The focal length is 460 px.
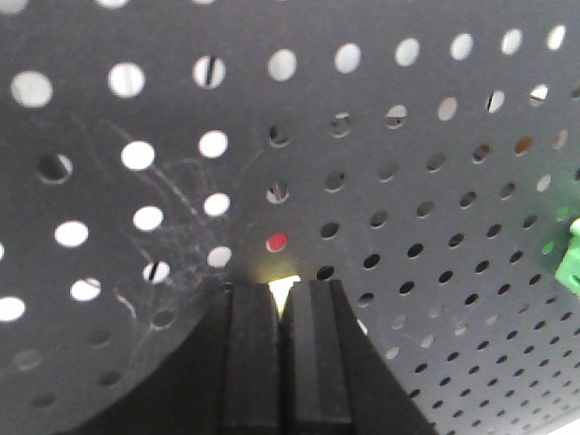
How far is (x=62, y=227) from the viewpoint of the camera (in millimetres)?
95

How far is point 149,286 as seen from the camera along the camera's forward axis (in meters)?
0.11

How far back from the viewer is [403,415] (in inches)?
2.76

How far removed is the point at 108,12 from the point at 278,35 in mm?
32

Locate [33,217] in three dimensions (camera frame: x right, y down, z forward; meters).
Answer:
(-0.051, 0.000, 0.091)

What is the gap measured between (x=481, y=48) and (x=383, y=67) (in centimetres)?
2.8

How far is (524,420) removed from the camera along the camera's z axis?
271 mm

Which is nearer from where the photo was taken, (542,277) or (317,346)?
(317,346)

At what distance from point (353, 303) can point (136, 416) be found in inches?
3.63

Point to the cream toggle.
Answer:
[284, 285]

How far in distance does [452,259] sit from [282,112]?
0.09 meters

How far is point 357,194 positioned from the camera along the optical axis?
0.403ft

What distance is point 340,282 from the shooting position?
11.1cm

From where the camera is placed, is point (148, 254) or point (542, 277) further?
point (542, 277)

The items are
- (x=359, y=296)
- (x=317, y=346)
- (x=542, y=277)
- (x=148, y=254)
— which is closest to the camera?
(x=317, y=346)

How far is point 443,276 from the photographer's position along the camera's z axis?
0.520 feet

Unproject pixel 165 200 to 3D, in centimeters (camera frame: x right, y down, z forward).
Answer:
(-2.7, -0.4, 10.1)

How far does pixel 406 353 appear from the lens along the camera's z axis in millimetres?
177
